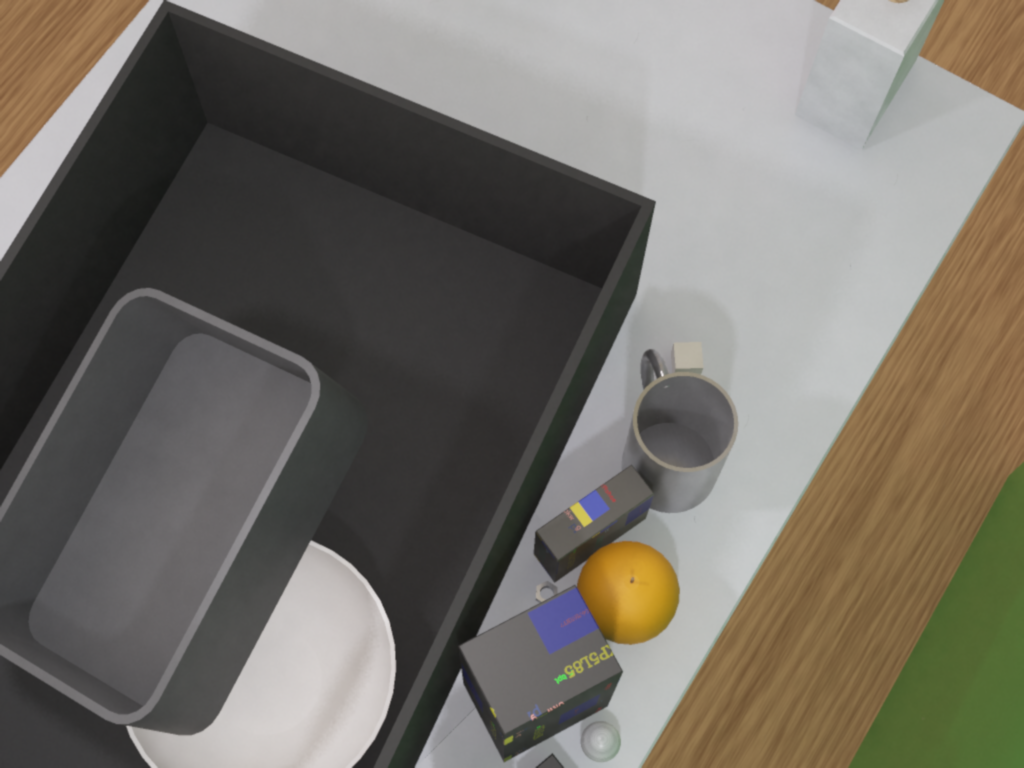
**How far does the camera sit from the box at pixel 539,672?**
100.8 centimetres

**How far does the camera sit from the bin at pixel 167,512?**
112.5 centimetres

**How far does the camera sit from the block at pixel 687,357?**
123.1 centimetres

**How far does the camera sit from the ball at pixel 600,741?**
112.1 centimetres

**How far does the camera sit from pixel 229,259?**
127.7 centimetres

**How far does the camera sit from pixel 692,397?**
116.9 centimetres

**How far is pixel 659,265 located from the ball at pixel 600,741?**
39.4 centimetres

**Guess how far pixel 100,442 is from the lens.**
113.1 centimetres

